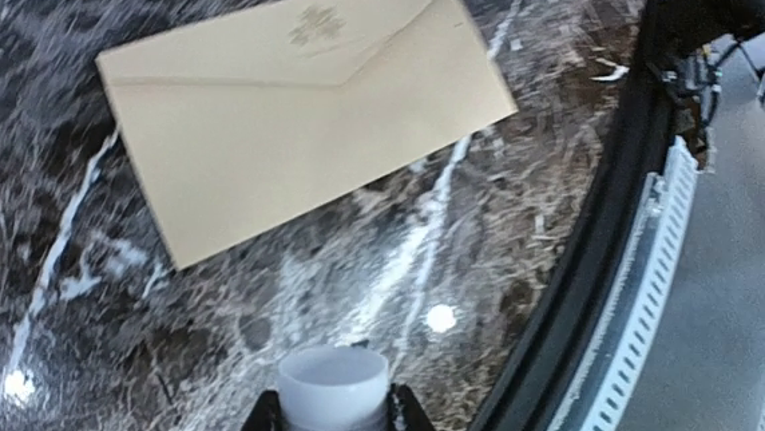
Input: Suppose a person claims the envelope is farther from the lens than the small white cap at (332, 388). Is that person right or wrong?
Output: right
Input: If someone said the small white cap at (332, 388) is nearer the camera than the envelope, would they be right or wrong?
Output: right
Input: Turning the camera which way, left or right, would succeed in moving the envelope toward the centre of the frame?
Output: left
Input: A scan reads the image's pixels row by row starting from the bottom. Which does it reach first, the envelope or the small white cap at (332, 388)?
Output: the small white cap
